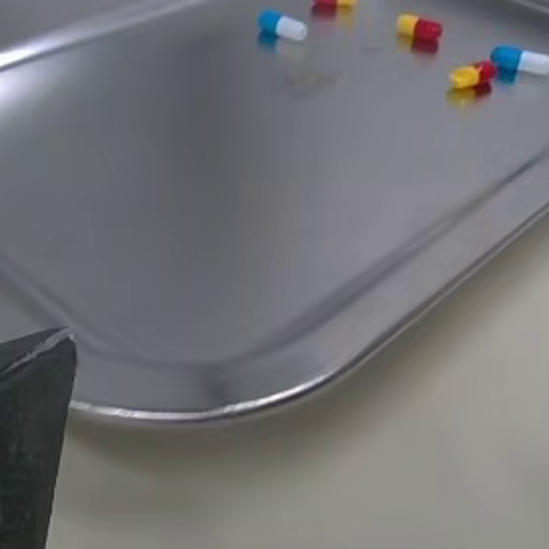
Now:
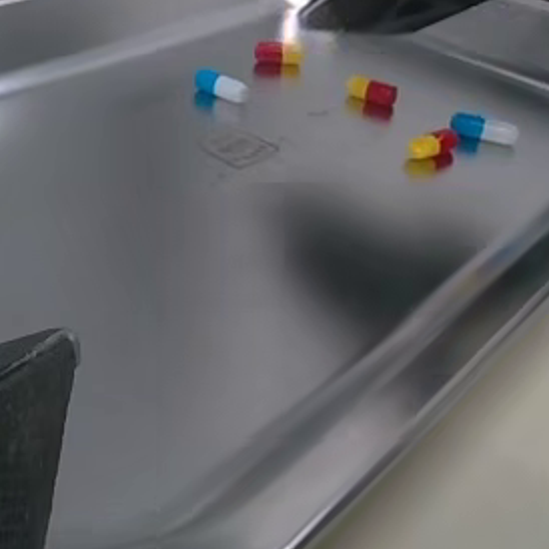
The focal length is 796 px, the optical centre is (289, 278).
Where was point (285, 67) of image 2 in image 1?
[340, 7]
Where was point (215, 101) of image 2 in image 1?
[277, 40]
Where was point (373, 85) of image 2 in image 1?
[421, 22]
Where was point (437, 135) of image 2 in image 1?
[477, 66]
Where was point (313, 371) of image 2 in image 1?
[363, 258]
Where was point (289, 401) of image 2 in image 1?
[343, 280]
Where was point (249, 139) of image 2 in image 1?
[308, 72]
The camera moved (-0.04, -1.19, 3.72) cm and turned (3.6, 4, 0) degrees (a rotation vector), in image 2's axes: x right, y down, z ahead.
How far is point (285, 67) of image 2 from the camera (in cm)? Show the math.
In image 1: (340, 7)
Lens distortion: small
Corrected for the turn = (340, 7) rotated by (-3.6, -4, 0) degrees = (284, 62)
Shift in y = 62 - 67 = -5 px, too small to triangulate
Depth ≈ 30.6 cm
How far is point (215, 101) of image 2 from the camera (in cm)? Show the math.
In image 1: (277, 40)
Lens distortion: small
Corrected for the turn = (277, 40) rotated by (-3.6, -4, 0) degrees = (222, 93)
Shift in y = 93 - 101 = -8 px, too small to triangulate
Depth ≈ 27.5 cm
